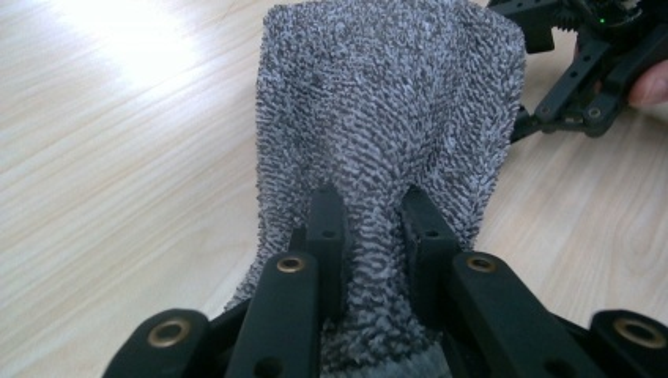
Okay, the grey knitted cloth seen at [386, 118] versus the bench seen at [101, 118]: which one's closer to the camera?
grey knitted cloth

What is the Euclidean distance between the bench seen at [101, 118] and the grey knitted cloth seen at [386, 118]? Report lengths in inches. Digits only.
8.3

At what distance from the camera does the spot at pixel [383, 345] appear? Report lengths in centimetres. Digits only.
7.2

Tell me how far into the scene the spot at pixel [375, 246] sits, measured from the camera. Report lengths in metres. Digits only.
0.077

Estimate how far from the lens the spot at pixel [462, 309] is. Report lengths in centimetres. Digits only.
6.0

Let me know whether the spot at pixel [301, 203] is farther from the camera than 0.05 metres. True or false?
true

